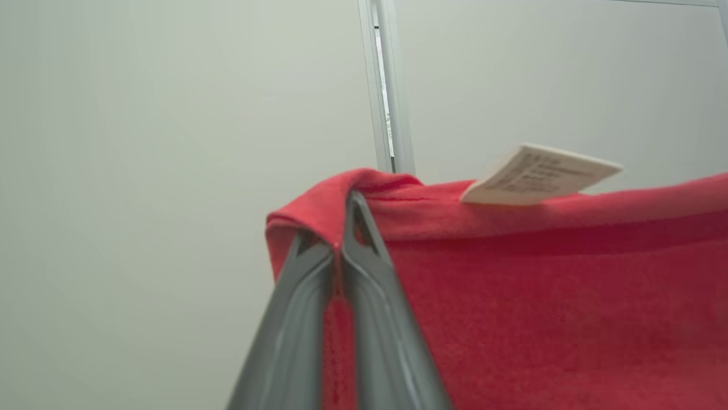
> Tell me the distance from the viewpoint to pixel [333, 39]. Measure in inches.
27.7
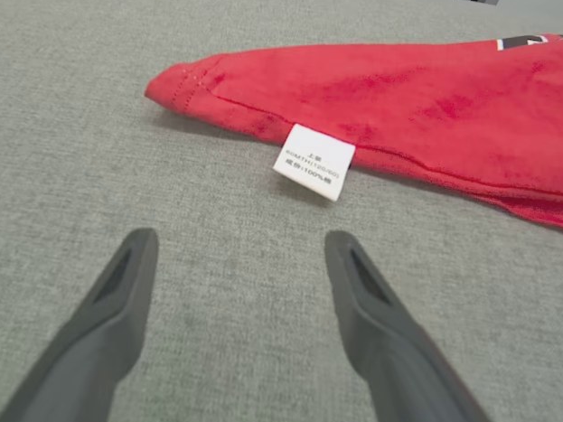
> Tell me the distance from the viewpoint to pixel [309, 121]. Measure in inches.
7.3
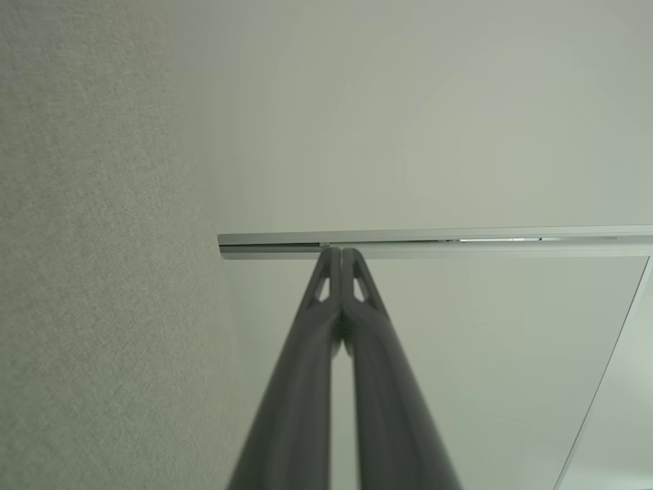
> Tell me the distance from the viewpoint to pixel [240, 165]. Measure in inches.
27.0
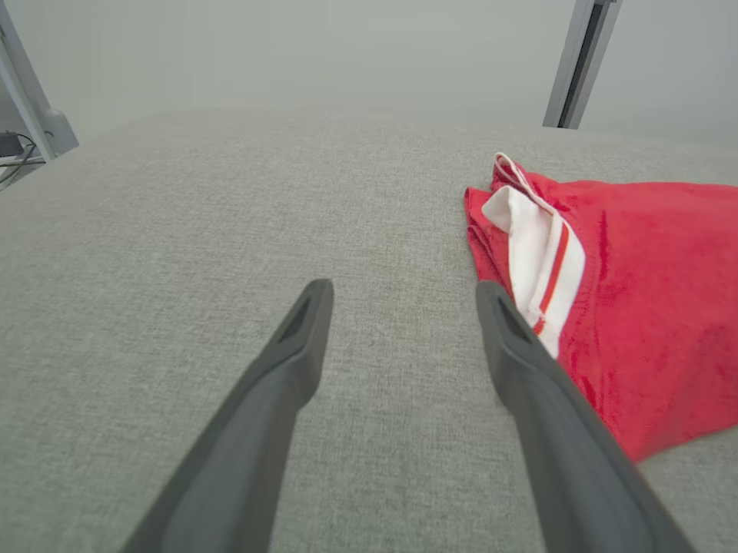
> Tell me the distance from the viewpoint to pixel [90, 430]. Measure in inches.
6.2
